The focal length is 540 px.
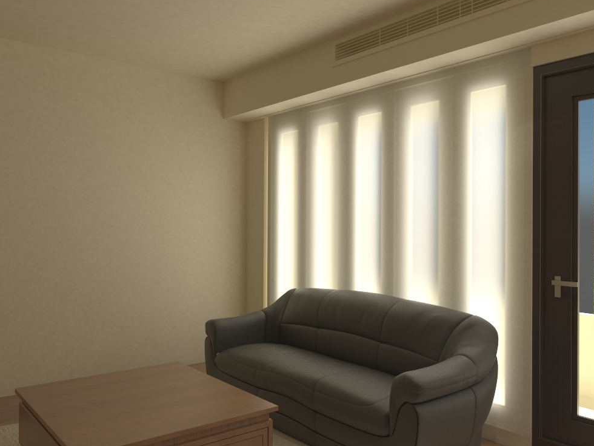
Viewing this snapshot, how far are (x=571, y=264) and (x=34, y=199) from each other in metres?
4.20

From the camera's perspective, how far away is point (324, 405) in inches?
132

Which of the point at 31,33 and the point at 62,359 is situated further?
the point at 62,359

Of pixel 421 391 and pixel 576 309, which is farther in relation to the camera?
pixel 576 309

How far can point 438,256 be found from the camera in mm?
3963

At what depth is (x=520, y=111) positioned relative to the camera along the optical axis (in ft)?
11.4

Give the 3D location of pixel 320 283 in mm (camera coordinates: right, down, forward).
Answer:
(217, 557, 4991)

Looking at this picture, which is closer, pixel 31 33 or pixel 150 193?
pixel 31 33

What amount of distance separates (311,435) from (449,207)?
1849mm

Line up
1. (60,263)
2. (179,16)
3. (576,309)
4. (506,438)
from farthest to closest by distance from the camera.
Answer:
(60,263)
(179,16)
(506,438)
(576,309)

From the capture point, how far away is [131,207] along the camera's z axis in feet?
17.0

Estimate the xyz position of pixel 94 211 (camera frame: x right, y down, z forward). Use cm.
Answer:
(-187, -11, 497)

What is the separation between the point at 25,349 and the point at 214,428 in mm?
2725

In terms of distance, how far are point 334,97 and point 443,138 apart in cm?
125

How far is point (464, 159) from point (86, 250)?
133 inches

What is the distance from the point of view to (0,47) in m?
4.49

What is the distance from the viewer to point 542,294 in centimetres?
337

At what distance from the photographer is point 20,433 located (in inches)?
122

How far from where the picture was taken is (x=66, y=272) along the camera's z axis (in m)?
4.82

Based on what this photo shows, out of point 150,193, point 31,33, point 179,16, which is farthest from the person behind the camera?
point 150,193

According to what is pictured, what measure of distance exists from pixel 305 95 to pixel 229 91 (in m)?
1.28

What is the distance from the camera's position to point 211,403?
9.52 ft

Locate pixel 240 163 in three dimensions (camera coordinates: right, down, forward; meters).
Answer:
(-0.63, -0.66, 5.97)
